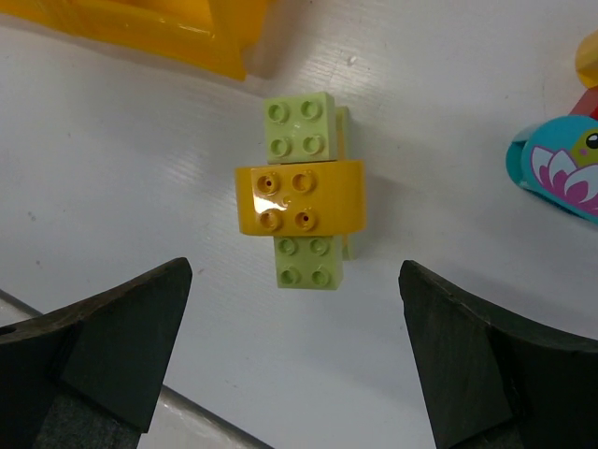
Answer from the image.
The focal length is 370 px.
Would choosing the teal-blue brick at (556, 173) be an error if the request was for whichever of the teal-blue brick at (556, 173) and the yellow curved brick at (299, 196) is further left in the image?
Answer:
yes
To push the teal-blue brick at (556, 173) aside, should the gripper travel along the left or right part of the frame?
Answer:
right
